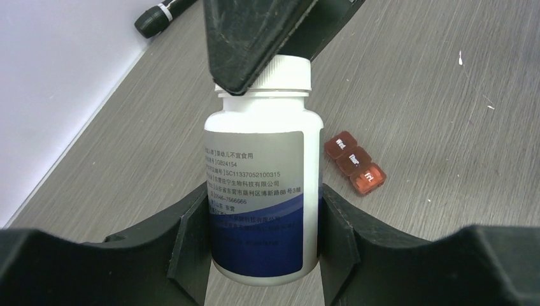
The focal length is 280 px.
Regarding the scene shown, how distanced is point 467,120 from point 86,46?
63.4 centimetres

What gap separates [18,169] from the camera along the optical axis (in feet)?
1.56

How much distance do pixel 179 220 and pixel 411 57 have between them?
45.3 cm

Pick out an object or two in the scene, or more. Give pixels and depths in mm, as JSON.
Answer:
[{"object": "white bottle", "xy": [255, 166], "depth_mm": 97}, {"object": "black pen-like stick", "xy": [165, 14], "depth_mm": 561}, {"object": "small brown case", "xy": [355, 162], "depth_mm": 354}]

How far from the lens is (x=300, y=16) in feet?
0.27

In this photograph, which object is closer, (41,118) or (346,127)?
(346,127)

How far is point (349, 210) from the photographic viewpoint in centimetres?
10.0

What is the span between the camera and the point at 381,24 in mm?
464

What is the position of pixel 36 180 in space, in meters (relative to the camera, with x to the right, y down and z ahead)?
(-0.431, 0.050, 0.503)

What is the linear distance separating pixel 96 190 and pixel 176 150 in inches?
5.92

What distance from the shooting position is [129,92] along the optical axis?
53.2cm

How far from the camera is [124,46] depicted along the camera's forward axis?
1.829 feet

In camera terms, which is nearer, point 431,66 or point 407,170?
point 407,170

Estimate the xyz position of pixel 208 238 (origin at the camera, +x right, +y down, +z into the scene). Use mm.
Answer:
(-27, 37, 121)

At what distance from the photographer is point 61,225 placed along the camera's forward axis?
44.3 centimetres

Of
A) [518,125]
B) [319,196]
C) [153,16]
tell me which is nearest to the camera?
[319,196]

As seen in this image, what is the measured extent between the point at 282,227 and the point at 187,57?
51.1 cm

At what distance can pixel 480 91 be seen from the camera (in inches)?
14.96
